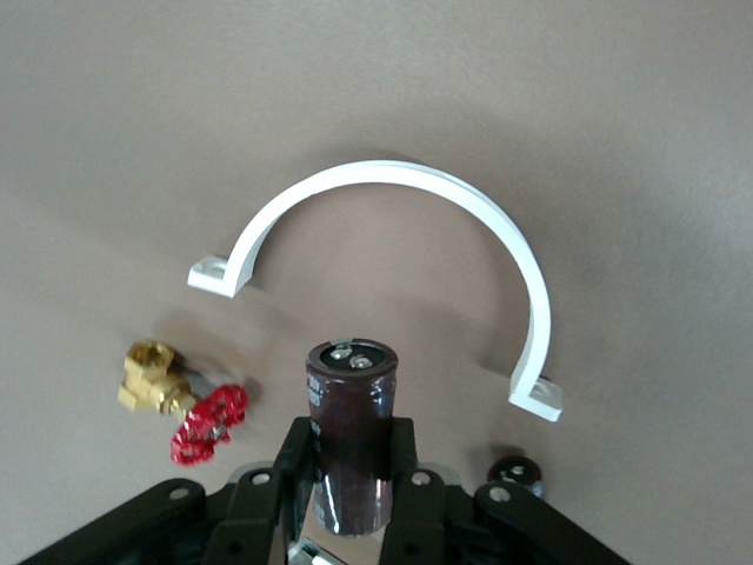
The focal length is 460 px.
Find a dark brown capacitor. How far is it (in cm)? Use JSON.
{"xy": [351, 371], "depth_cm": 14.3}
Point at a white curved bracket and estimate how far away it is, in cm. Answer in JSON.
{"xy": [220, 276], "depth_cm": 22.9}
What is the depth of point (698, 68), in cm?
18.3
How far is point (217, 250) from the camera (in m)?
0.248
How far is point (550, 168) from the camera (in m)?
0.206
